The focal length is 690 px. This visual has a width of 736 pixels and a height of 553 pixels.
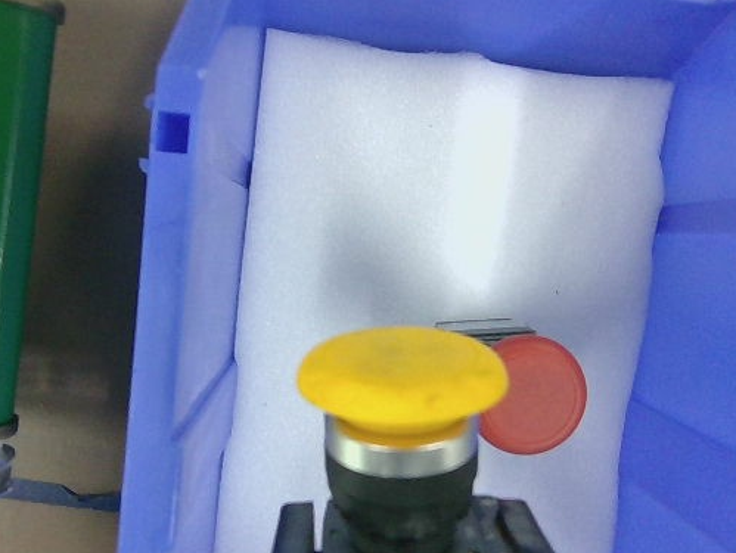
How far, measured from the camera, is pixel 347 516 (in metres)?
0.138

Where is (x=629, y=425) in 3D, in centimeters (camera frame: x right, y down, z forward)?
(11.2, 6.4, 29.4)

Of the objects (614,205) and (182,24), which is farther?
(614,205)

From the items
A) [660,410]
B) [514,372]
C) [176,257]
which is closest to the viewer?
[176,257]

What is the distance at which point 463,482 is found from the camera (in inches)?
5.40

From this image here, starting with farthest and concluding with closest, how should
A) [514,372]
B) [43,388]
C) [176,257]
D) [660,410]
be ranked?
[43,388] → [660,410] → [514,372] → [176,257]

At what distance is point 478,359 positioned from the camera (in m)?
0.146

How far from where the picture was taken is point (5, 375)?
0.802 feet

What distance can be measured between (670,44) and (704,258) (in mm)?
85

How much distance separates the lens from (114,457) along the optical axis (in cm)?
31.2

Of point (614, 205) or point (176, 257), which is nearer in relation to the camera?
point (176, 257)

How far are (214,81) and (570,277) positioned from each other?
0.569ft

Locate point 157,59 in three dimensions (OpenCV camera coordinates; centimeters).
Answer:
(-9.3, -9.6, 30.3)

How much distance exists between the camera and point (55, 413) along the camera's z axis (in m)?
0.309

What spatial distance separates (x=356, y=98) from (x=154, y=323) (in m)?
0.145

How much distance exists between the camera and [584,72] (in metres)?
0.291

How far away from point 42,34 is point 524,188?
7.54 inches

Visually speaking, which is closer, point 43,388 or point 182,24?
point 182,24

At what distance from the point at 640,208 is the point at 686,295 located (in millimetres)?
44

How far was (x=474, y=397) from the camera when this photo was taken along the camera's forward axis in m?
0.135

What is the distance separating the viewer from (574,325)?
293 millimetres

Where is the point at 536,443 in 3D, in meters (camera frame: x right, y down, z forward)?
(0.053, 0.053, 0.217)

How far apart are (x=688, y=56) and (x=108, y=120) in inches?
9.62
